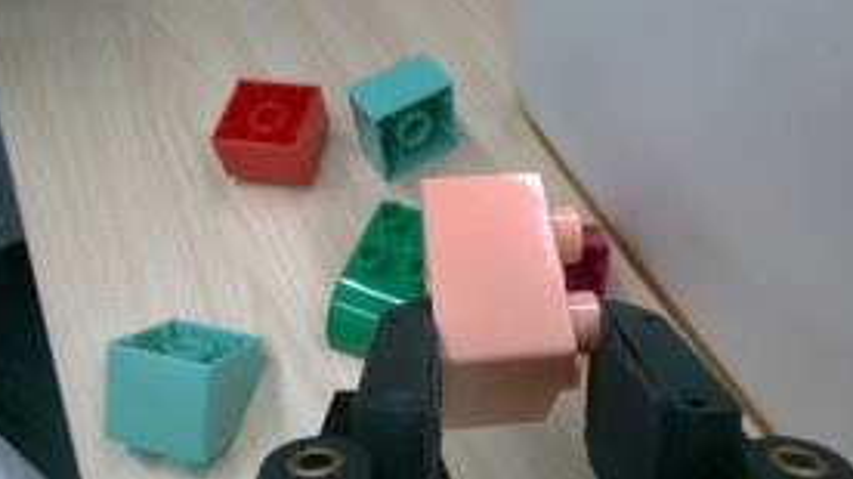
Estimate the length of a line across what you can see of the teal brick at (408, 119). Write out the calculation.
Real span ≈ 3.4 cm
Opposite edges: (385, 72), (428, 158)
Apparent span = √((428 - 385)² + (158 - 72)²) = 96 px
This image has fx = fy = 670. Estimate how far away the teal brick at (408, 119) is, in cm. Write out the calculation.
Depth = focal length · real span / apparent span = 670 · 3.4 / 96 = 23.7 cm
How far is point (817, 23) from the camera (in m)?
0.109
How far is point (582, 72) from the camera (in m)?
0.193
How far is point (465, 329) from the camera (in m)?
0.093
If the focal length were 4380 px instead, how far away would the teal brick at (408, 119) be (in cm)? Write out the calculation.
Depth = focal length · real span / apparent span = 4380 · 3.4 / 96 = 155.1 cm
